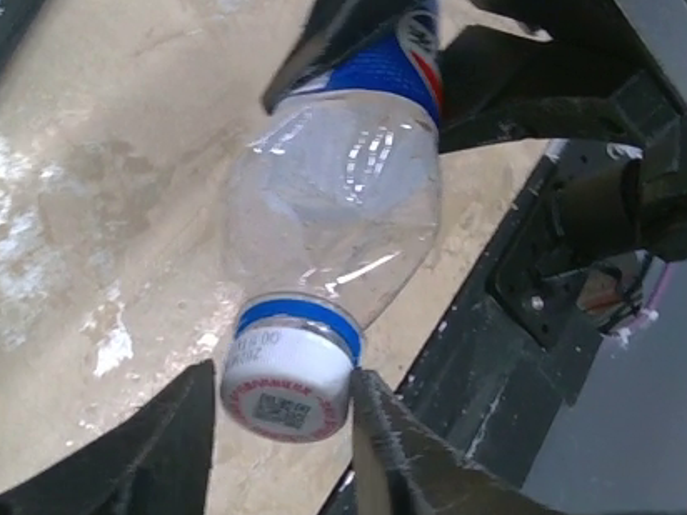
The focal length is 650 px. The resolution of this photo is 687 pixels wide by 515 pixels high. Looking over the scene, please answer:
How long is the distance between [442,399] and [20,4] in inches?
12.20

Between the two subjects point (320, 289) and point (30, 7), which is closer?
point (320, 289)

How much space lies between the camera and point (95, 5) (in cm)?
32.4

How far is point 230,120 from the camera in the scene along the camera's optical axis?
14.03 inches

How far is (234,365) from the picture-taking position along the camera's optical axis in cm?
13.6

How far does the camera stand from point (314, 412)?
13.7 centimetres

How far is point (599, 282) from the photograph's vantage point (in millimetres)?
500

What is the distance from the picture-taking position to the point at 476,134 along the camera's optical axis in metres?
0.216

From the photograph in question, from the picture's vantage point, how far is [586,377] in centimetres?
47.7

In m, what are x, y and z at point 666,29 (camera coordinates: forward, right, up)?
(0.113, 0.055, 0.039)

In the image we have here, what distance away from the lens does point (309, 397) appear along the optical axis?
0.442ft

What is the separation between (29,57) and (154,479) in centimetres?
27.6

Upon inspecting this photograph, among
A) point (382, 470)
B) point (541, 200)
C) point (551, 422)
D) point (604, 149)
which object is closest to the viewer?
point (382, 470)

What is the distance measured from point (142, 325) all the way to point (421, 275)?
182mm

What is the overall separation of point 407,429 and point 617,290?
0.459 meters

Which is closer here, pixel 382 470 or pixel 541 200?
pixel 382 470

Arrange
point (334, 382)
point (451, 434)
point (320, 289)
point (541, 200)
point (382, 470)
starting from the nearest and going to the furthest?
1. point (382, 470)
2. point (334, 382)
3. point (320, 289)
4. point (451, 434)
5. point (541, 200)

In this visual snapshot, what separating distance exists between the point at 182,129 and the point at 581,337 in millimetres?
319

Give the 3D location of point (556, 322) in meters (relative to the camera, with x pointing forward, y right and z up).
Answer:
(0.463, 0.149, -0.046)

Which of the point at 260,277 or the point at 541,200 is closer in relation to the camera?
the point at 260,277

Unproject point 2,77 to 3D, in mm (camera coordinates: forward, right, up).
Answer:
(292, -157, 83)

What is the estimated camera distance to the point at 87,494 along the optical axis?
0.075 meters

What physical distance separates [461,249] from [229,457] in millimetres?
208
